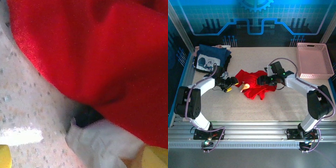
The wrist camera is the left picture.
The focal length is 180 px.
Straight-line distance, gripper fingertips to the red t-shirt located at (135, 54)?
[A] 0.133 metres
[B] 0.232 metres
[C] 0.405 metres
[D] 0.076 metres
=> D
